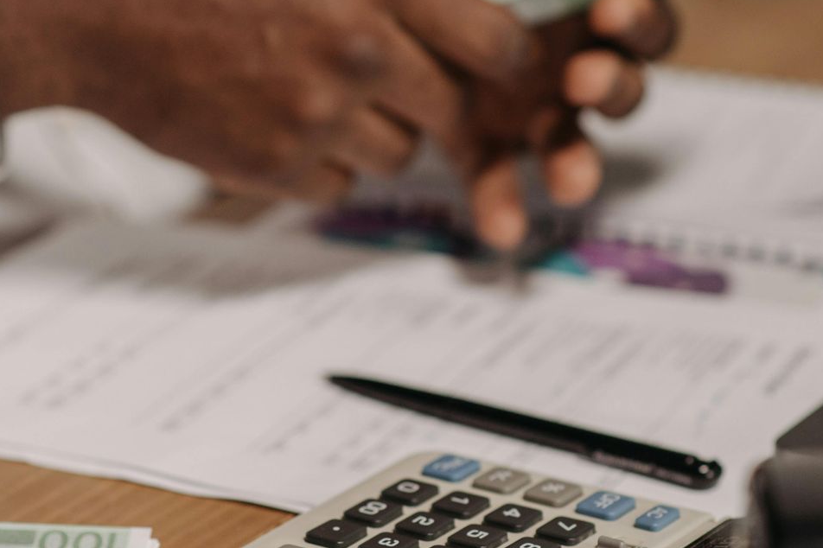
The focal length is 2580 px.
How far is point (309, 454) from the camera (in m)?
0.734
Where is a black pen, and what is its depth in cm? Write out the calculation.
Pixel: (543, 432)
Endpoints: (328, 379), (719, 475)
Size in the image = √((719 − 328)² + (475 − 379)²) = 403 px
Physical size ≈ 11.4 cm
Distance from the camera = focal length × physical size / size in the image = 2580 × 11.4 / 403 = 73.0 cm
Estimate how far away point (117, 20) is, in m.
0.834
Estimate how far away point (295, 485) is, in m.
0.716
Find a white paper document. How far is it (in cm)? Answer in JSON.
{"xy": [289, 322], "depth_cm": 82.5}
